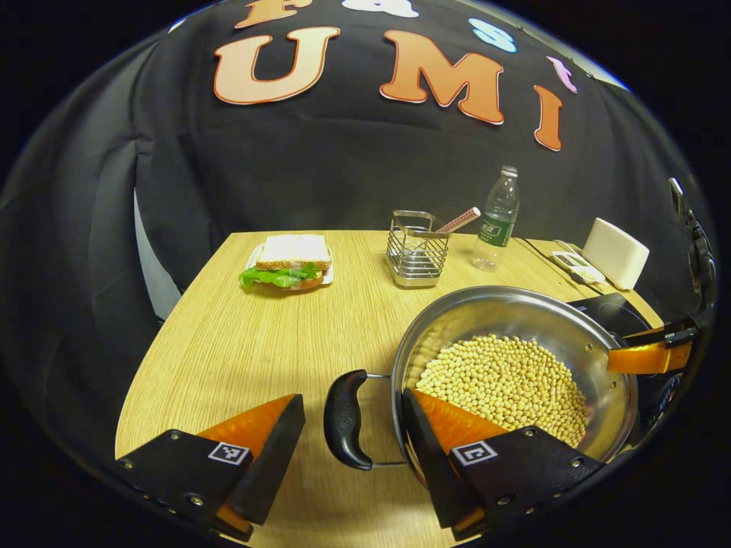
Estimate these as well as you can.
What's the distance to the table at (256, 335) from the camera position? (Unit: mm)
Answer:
The camera is 256 millimeters from the table at (256, 335).
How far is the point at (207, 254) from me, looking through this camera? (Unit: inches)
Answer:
Approximately 24.3 inches.
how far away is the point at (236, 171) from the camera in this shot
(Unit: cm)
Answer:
The camera is 51.1 centimeters from the point at (236, 171).
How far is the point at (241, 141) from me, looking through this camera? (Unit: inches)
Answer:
Somewhere near 18.1 inches.
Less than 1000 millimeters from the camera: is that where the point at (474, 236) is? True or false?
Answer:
true
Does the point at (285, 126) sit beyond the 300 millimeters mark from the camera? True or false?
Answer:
true
